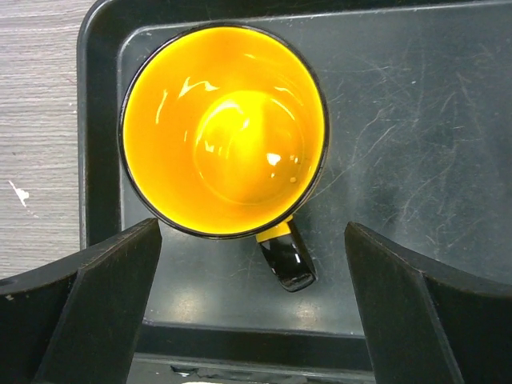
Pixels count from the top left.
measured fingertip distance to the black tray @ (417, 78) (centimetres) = 14.3
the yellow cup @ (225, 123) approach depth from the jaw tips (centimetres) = 5.1
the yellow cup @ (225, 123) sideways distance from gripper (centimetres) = 1.4 left
